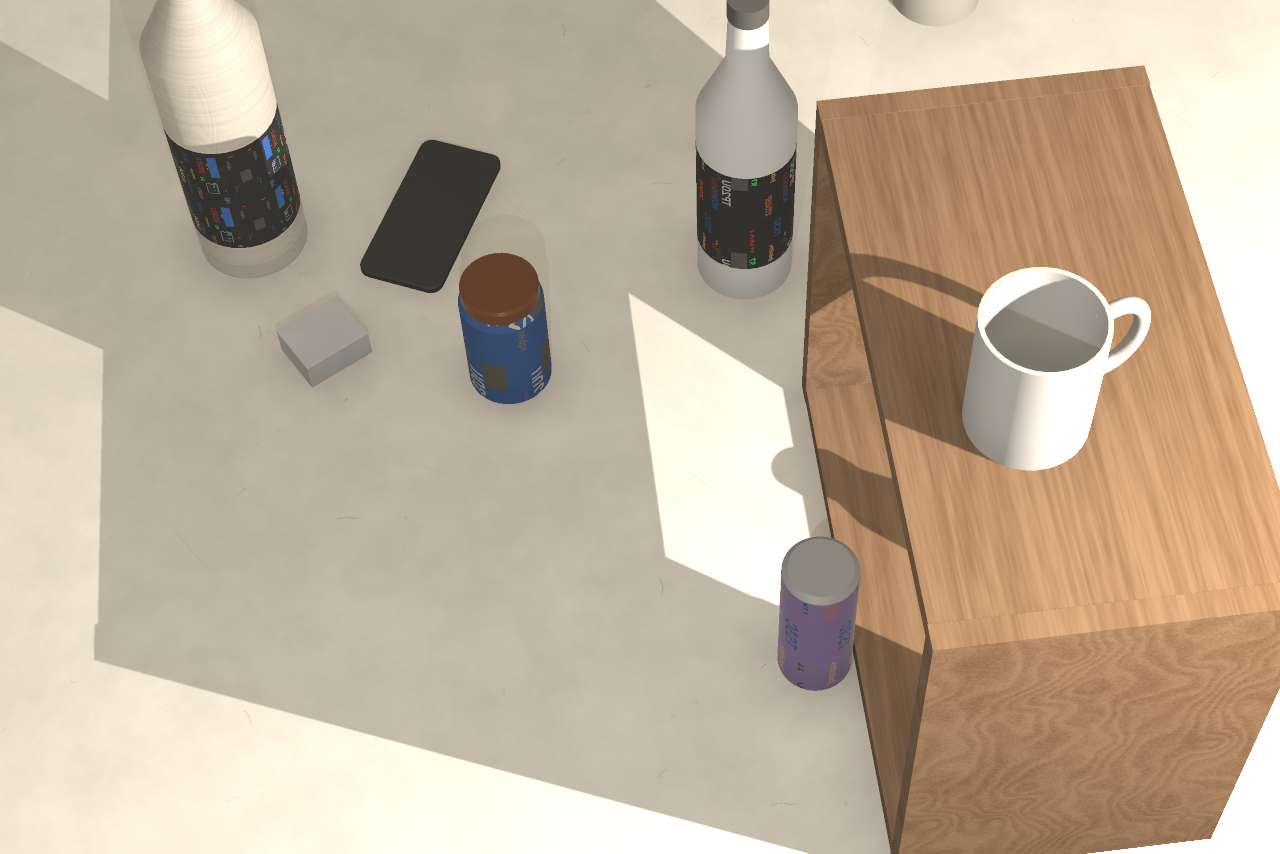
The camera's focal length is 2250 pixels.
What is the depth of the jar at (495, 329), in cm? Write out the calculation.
Actual span ~ 6.3 cm
Edges: (463, 334), (546, 322)
Apparent span = sqrt((546 - 463)**2 + (334 - 322)**2) = 84 px
Distance from the camera = focal length * actual span / apparent span = 2250 * 6.3 / 84 = 168.8 cm
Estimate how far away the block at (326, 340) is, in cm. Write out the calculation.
Actual span ~ 6.0 cm
Edges: (291, 361), (357, 322)
Apparent span = sqrt((357 - 291)**2 + (361 - 322)**2) = 77 px
Distance from the camera = focal length * actual span / apparent span = 2250 * 6.0 / 77 = 175.3 cm
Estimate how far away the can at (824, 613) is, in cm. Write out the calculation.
Actual span ~ 5.1 cm
Edges: (779, 611), (855, 615)
Apparent span = sqrt((855 - 779)**2 + (615 - 611)**2) = 76 px
Distance from the camera = focal length * actual span / apparent span = 2250 * 5.1 / 76 = 151.0 cm
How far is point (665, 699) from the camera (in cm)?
160.0
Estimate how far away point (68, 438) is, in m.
1.739
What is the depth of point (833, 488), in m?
1.673
